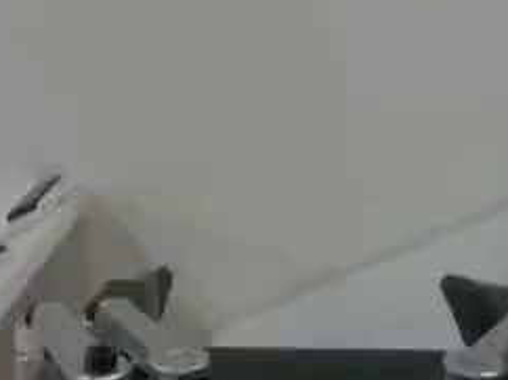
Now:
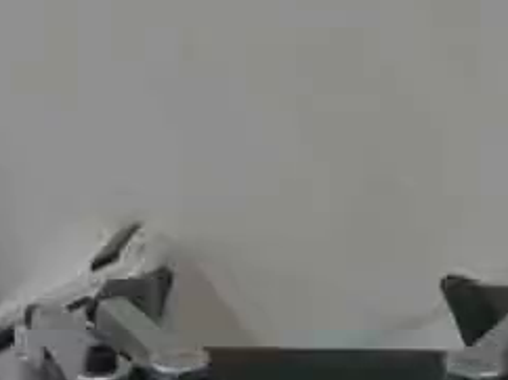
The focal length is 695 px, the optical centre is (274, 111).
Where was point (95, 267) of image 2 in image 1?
[11, 217]
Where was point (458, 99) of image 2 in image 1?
[378, 57]
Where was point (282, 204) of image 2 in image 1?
[203, 158]
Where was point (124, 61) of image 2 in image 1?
[45, 10]
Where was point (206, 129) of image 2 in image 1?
[128, 81]
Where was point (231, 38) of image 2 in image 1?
out of view
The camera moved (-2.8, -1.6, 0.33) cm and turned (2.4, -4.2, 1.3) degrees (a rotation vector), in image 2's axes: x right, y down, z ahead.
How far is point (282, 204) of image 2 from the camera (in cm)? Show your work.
Same point in image 1: (203, 158)
Lens distortion: small
With the camera's turn undone = (203, 158) rotated by (-2.4, 4.2, -1.3) degrees = (255, 188)
Parallax in x = 255 − 282 = -27 px
Pixels from centre = 255 − 274 = -19 px
Depth = (focal length × move right − pixels from centre × move ahead) / parallax = (695 × (-2.8) − (-19) × 0.33) / (-27) = (-1946 − (-6.27)) / (-27) = -1939.73 / (-27) = 71.8 cm
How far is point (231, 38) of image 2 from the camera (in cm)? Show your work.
Same point in image 1: out of view, so can't triangulate
Depth by eye ≈ 69.0 cm
